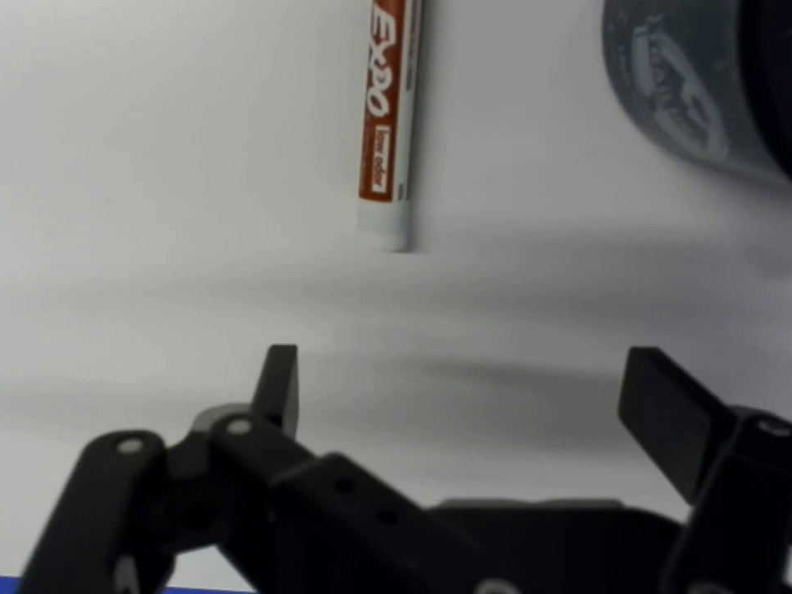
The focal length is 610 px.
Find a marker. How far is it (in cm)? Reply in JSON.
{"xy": [383, 219], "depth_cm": 21.8}
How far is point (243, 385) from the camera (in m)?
0.250
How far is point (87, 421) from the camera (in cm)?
25.8
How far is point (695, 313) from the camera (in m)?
0.232
